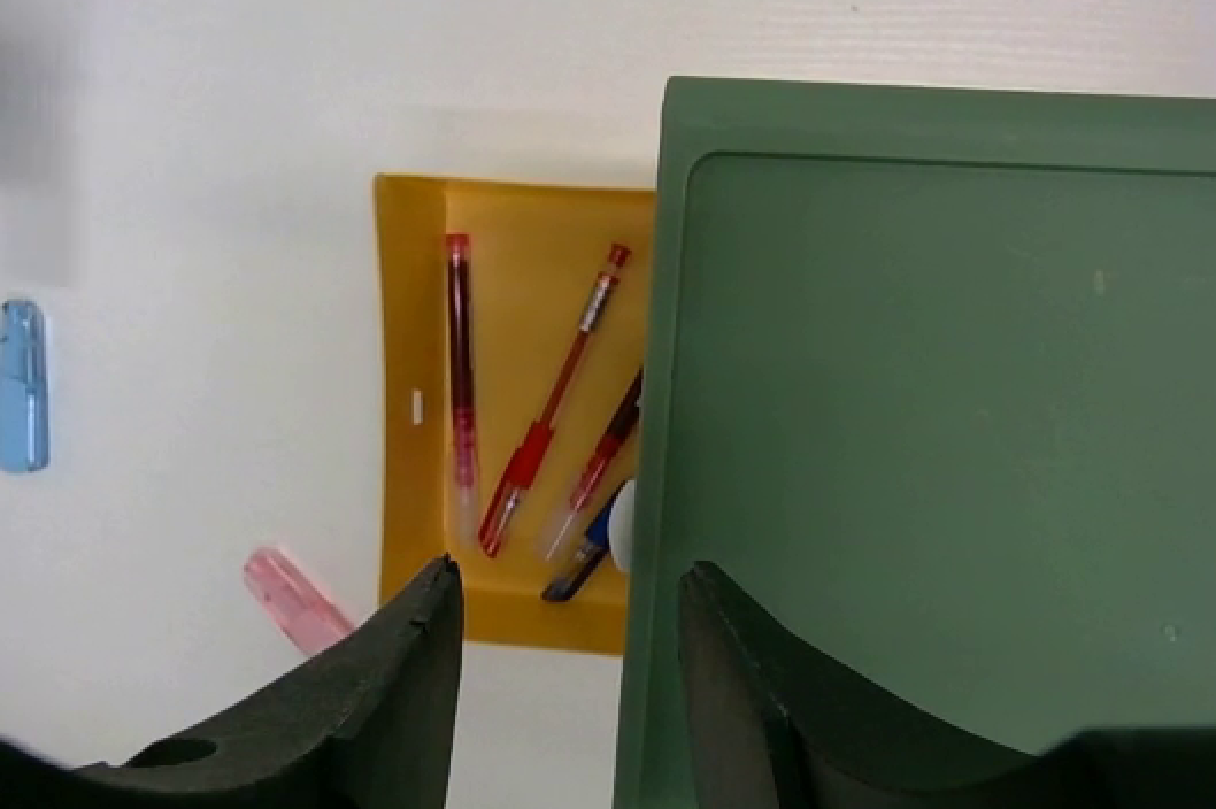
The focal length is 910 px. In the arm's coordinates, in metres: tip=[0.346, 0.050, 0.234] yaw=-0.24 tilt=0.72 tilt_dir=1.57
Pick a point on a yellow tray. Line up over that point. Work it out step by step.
Yellow tray: at (541, 237)
Going straight down, the gripper lands at: (693, 403)
Gap right in the image ≈ -0.066 m
Gap up in the image ≈ 0.070 m
Image right, in the arm's axes = (cos(yaw), sin(yaw)) = (cos(-0.24), sin(-0.24)) = (0.971, -0.238)
Image up, in the arm's axes = (-sin(yaw), cos(yaw)) = (0.238, 0.971)
Move = gap right * image right + gap up * image up = -0.066 * (0.971, -0.238) + 0.070 * (0.238, 0.971) = (-0.047, 0.084) m
New position = tip + move = (0.346, 0.050) + (-0.047, 0.084) = (0.299, 0.134) m
Length of the move = sqrt((-0.047)^2 + 0.084^2) = 0.096 m
Lined up already (within 0.02 m)? 0.096 >= 0.02, so no
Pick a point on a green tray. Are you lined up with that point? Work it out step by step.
Green tray: at (975, 398)
Going straight down, the gripper lands at: (693, 403)
Gap right in the image ≈ 0.069 m
Gap up in the image ≈ 0.027 m
Image right, in the arm's axes = (cos(yaw), sin(yaw)) = (cos(-0.24), sin(-0.24)) = (0.971, -0.238)
Image up, in the arm's axes = (-sin(yaw), cos(yaw)) = (0.238, 0.971)
Move = gap right * image right + gap up * image up = 0.069 * (0.971, -0.238) + 0.027 * (0.238, 0.971) = (0.073, 0.010) m
New position = tip + move = (0.346, 0.050) + (0.073, 0.010) = (0.419, 0.060) m
Length of the move = sqrt(0.073^2 + 0.010^2) = 0.074 m
Lined up (within 0.02 m)? 0.074 >= 0.02, so no
